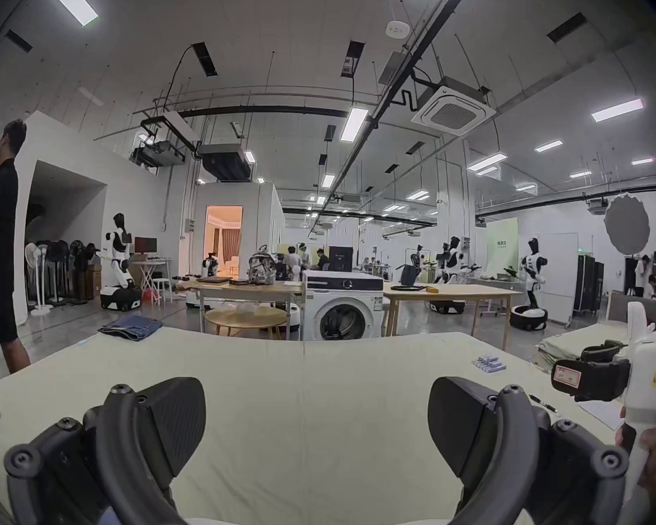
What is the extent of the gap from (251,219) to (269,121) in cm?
340.1

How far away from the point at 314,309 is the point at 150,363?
1.167 m

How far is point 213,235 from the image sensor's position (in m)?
6.475

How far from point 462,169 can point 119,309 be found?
30.990ft

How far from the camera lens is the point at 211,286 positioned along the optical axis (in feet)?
5.219

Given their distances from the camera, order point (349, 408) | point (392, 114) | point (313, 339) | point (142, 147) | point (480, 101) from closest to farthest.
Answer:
point (349, 408) → point (313, 339) → point (480, 101) → point (142, 147) → point (392, 114)

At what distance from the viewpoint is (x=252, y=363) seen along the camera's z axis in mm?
790

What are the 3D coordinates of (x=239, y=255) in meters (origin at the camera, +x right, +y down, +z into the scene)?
(-2.573, -0.211, 6.301)

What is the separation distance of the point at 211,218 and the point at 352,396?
7.186m

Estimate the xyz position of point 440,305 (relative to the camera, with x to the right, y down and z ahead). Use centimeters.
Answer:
(225.6, 82.8, 418.0)

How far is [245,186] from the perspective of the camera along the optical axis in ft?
20.638

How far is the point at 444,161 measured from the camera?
651.6 cm

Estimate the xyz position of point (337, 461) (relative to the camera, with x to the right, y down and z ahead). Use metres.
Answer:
(0.027, 0.420, 0.363)

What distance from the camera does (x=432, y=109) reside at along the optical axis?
2.764 meters

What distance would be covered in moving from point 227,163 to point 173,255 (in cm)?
285.3

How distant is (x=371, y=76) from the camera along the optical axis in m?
4.269

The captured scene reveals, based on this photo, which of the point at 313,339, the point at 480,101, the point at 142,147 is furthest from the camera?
the point at 142,147

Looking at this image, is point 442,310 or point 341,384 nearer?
point 341,384

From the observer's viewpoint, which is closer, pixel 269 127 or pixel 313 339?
pixel 313 339

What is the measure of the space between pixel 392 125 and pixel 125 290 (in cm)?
802.1

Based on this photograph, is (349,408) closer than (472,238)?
Yes

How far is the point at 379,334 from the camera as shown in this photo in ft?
5.670

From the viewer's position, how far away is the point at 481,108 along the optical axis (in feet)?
7.756
